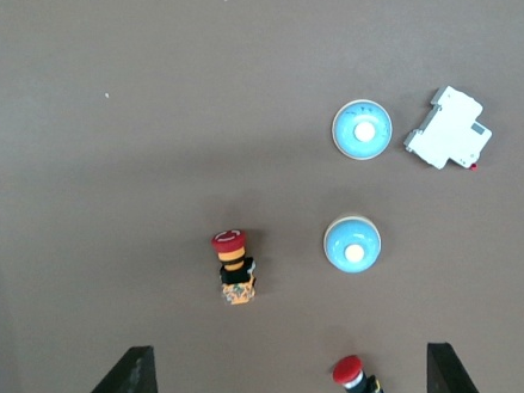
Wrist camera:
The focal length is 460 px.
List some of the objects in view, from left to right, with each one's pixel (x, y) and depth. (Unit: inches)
1. blue plastic object: [352, 245], 19.2 in
2. blue plastic object: [362, 129], 18.3 in
3. white circuit breaker: [451, 130], 18.5 in

